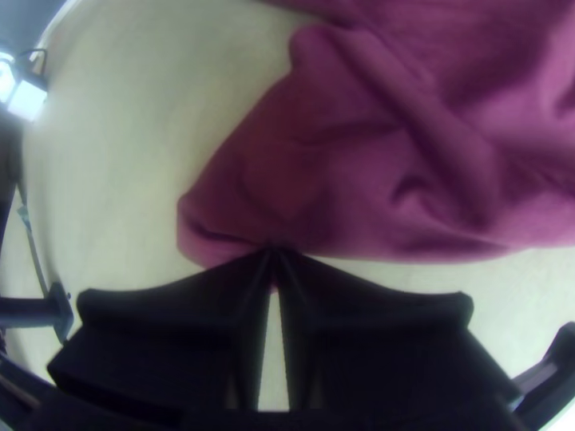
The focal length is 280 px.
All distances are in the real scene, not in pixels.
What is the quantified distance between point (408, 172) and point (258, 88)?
0.093 meters

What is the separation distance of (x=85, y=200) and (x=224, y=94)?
0.483ft

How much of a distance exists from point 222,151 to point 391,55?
0.333ft

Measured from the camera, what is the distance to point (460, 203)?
9.9cm

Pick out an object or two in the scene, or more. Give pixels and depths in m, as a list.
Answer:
- t-shirt (372, 160): 0.111 m

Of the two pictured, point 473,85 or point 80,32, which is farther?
point 80,32

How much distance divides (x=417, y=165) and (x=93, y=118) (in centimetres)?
26.1

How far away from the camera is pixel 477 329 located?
0.093 meters

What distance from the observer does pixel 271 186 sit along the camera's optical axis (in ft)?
0.410

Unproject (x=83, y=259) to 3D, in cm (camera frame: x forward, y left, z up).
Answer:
(17.5, 16.3, -4.1)

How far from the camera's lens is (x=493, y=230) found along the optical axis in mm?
92

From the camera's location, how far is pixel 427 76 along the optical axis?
105 millimetres

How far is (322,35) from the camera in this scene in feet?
0.400

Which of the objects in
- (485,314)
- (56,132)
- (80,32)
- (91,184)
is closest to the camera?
(485,314)

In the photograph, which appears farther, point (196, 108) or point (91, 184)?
point (91, 184)

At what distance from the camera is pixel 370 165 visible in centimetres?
11.1

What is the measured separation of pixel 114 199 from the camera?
0.168 m

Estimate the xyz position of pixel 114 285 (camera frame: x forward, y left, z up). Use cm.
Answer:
(15.9, 11.8, -5.2)
